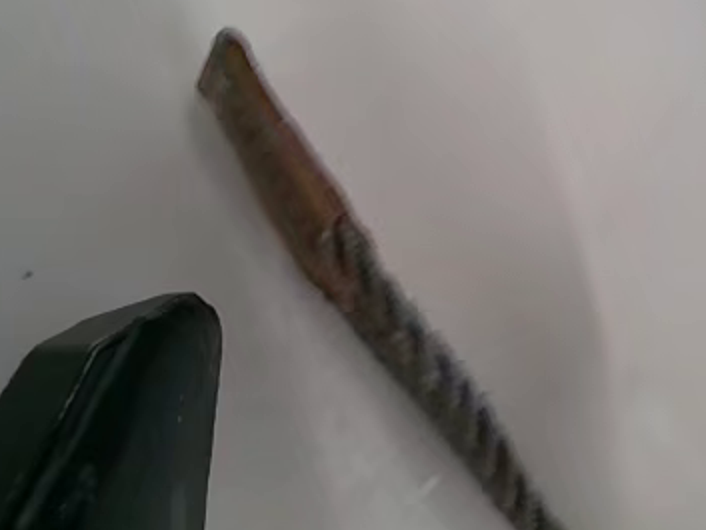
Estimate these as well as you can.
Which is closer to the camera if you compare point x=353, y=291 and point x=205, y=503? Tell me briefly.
Going with point x=205, y=503.
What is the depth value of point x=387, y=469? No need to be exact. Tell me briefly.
Looks like 11 cm.
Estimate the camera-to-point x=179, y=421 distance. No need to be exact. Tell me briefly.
I'd say 8 cm.
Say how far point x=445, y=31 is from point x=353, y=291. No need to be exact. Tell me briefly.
About 5 cm apart.
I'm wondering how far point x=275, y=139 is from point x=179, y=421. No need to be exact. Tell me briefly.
That's roughly 5 cm.
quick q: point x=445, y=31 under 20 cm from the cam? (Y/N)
Y.
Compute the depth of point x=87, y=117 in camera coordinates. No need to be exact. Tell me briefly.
Point x=87, y=117 sits about 11 cm away.
